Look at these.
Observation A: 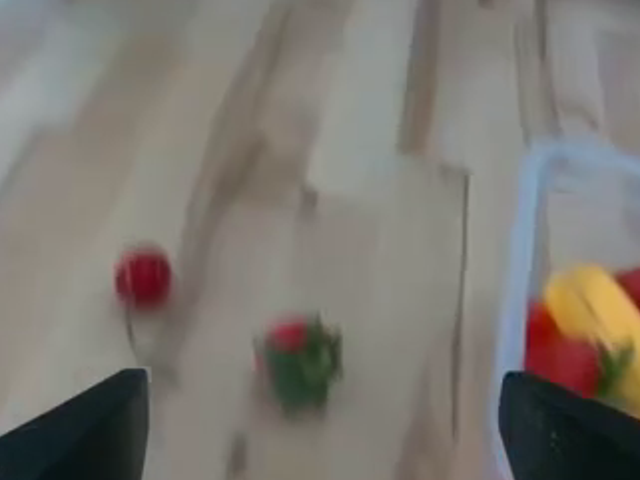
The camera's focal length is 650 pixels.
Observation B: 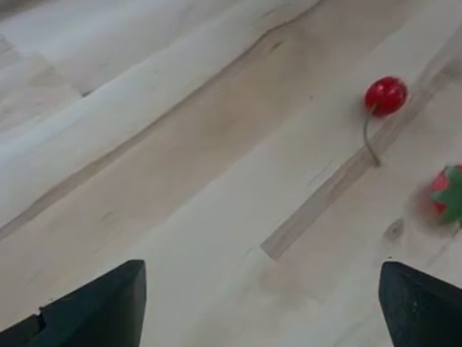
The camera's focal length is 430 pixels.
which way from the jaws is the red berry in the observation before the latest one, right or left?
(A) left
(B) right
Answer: A
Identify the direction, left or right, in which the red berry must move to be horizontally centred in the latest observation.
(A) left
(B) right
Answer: A
